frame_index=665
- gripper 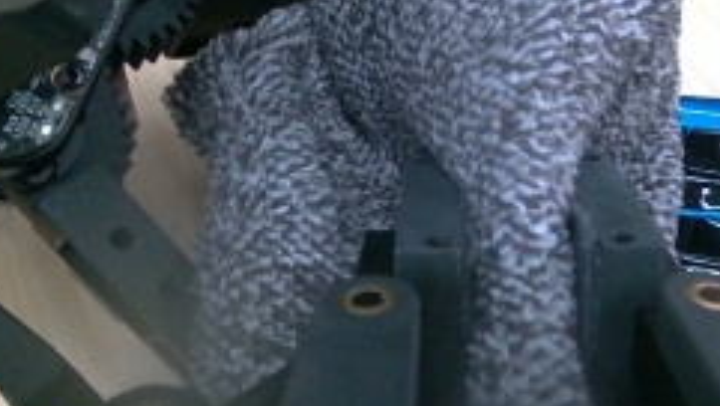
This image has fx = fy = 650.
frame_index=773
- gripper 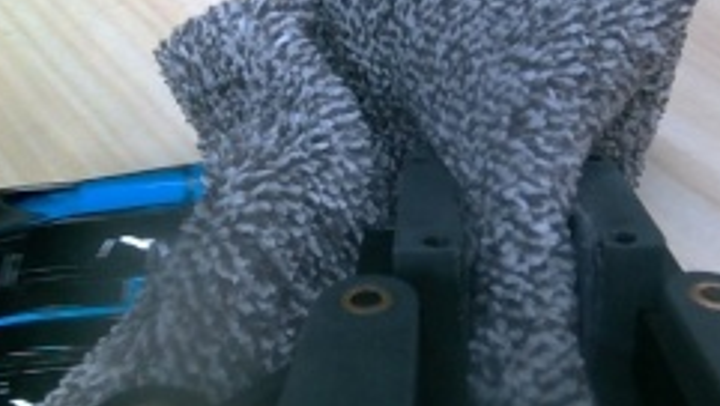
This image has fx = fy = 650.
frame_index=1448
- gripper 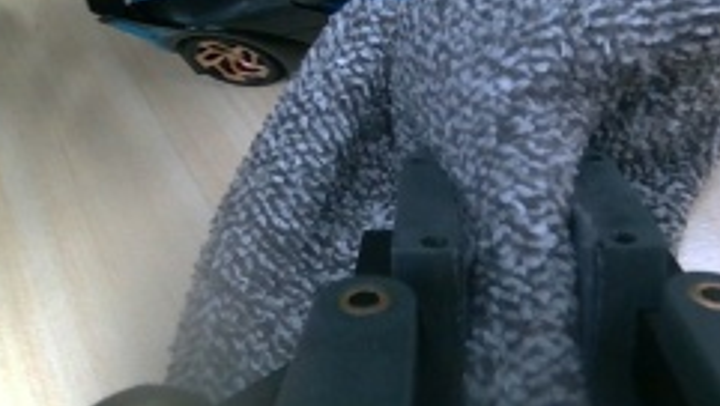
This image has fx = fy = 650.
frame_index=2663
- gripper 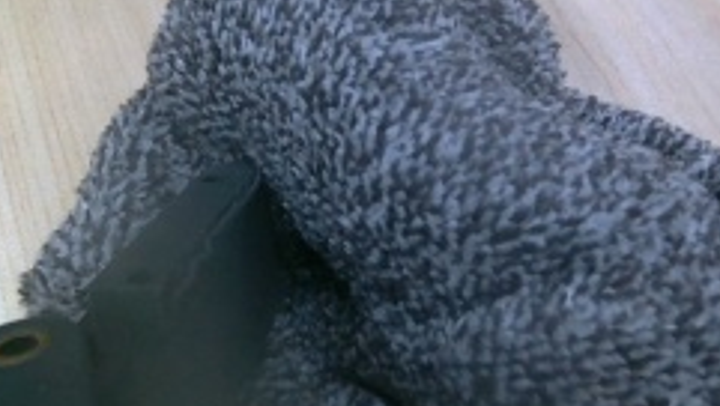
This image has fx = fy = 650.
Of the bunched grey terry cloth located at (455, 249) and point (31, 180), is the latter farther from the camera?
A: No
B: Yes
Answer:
B
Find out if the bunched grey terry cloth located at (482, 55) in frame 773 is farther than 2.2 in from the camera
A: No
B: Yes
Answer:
B
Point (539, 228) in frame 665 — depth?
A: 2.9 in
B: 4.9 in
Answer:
A
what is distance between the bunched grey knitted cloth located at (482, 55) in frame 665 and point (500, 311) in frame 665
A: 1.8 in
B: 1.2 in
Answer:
B
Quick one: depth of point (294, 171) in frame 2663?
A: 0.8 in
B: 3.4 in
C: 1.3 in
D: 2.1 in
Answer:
B
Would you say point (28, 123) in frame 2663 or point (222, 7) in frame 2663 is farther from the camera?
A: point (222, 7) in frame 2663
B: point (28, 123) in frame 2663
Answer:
B
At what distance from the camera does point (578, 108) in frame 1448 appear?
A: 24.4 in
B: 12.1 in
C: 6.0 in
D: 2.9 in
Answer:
D
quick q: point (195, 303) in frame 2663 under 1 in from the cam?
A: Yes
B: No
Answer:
B
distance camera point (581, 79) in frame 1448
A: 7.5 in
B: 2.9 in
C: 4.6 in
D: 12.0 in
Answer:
B
